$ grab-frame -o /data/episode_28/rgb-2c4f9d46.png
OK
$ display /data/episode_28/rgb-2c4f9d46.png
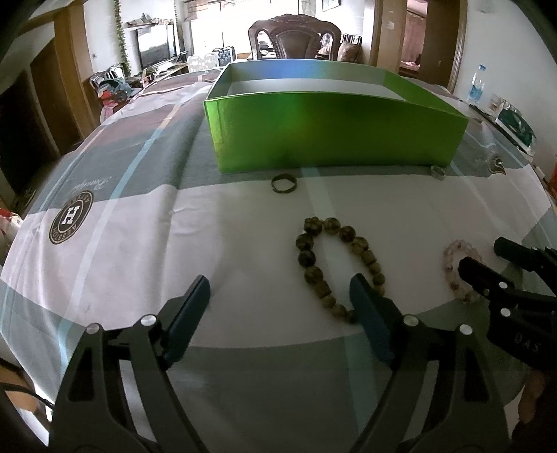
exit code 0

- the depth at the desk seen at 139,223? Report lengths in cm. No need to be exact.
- Around 16cm.
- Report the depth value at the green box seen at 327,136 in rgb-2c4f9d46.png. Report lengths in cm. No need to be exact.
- Around 17cm.
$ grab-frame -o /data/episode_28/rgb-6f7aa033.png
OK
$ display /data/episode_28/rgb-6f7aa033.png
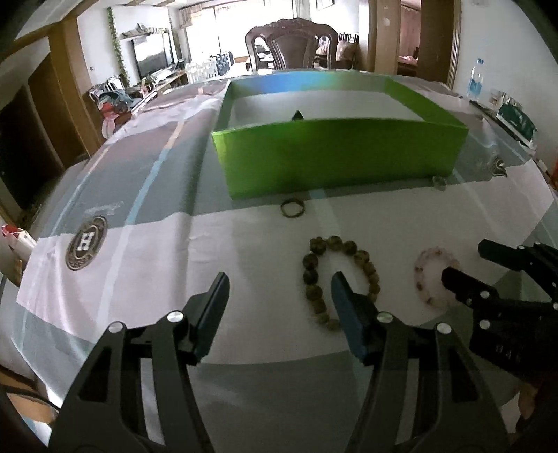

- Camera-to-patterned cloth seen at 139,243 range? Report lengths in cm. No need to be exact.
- Around 18cm.
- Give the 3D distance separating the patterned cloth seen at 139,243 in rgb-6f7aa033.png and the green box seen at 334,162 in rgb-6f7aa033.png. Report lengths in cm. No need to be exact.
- Around 20cm.
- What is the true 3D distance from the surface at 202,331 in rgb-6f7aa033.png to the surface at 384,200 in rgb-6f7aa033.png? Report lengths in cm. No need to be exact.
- Around 19cm.
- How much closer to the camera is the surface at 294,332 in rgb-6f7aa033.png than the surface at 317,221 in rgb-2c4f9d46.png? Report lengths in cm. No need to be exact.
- 2cm.
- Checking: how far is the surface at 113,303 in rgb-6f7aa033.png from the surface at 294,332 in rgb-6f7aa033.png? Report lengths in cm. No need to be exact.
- Around 16cm.
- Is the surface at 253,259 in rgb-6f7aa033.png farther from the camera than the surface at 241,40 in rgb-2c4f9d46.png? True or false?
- False.
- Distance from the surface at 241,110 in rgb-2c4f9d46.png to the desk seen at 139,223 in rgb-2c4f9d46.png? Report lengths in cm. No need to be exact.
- Around 13cm.
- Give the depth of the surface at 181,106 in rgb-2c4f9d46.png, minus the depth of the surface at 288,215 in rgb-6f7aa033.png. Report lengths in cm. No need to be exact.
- 15cm.
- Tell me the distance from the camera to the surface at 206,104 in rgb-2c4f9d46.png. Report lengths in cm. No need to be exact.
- Around 14cm.
